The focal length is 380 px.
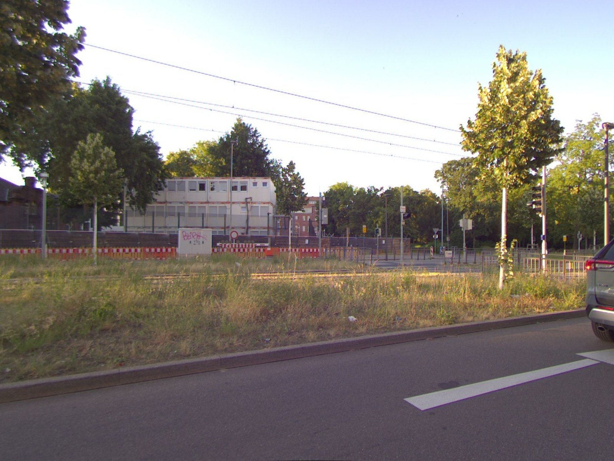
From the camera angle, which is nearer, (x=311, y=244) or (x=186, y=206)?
(x=311, y=244)

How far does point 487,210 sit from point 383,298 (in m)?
61.1

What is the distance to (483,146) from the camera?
32.3 ft

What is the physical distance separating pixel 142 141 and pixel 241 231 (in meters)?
13.8

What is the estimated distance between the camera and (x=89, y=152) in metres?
18.0

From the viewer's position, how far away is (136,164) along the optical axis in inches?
1656

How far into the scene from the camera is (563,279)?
9.08 m

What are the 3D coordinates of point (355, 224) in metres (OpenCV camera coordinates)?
(9.18, -1.17, 71.33)

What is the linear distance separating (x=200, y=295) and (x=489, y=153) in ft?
25.2

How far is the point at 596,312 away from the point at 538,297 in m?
3.60

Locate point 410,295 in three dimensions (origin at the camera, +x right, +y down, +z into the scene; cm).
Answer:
(212, 129, 771)

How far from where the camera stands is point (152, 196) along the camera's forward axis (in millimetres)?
41106

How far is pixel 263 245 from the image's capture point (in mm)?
32937

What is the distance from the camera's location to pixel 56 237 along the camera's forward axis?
99.6 feet

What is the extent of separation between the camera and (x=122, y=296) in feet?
24.2

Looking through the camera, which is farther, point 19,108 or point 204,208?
point 204,208

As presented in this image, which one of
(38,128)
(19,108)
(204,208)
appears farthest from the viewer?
(204,208)

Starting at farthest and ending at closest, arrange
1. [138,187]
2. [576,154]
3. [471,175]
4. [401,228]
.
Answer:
1. [576,154]
2. [401,228]
3. [138,187]
4. [471,175]

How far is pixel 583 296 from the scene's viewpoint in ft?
16.2

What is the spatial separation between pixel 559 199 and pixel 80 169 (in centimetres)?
7138

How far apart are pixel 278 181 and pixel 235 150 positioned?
33330mm

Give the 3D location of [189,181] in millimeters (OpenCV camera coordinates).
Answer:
(-13710, -5520, 44628)

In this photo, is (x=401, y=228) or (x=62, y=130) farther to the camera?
(x=401, y=228)
